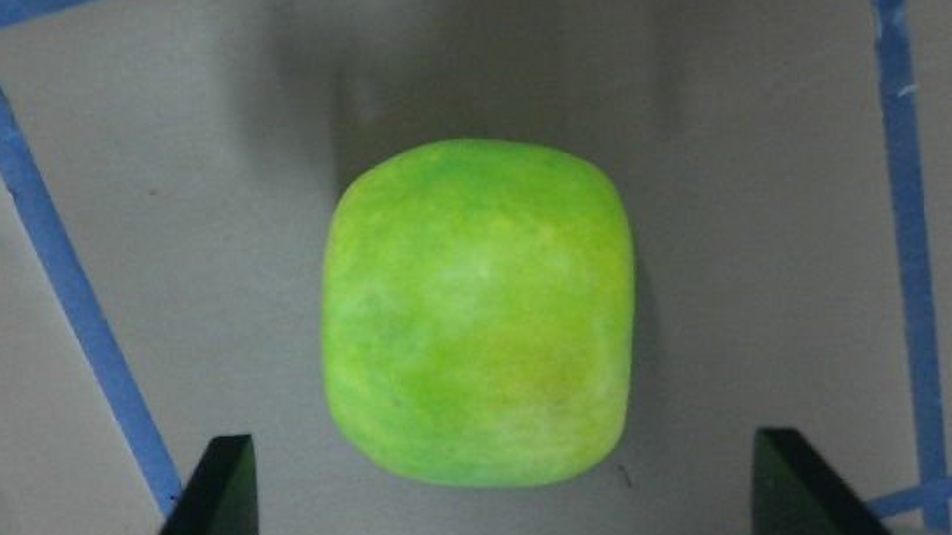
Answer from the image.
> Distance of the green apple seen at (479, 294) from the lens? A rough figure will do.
roughly 16 cm
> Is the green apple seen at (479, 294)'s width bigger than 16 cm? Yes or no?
no
